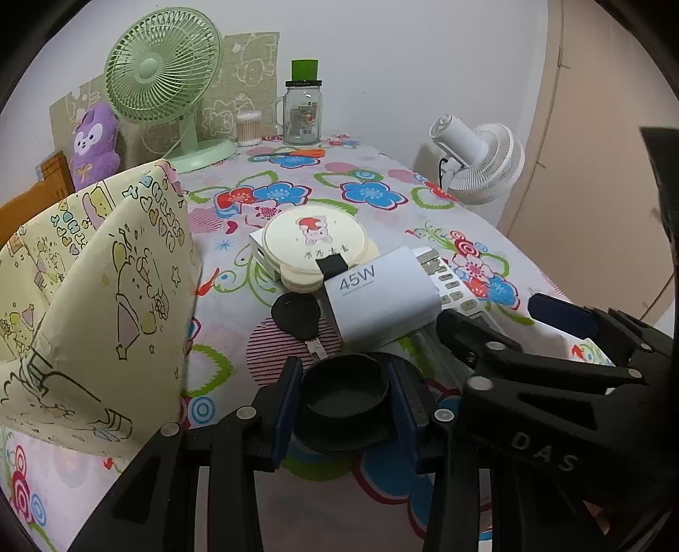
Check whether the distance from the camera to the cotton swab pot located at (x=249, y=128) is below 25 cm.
No.
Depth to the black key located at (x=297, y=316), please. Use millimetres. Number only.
162
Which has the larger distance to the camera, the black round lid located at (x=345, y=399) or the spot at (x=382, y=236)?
spot at (x=382, y=236)
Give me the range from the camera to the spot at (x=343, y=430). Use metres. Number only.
0.101
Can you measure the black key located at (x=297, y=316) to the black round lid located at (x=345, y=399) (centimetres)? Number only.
6.7
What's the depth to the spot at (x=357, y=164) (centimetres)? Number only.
38.0
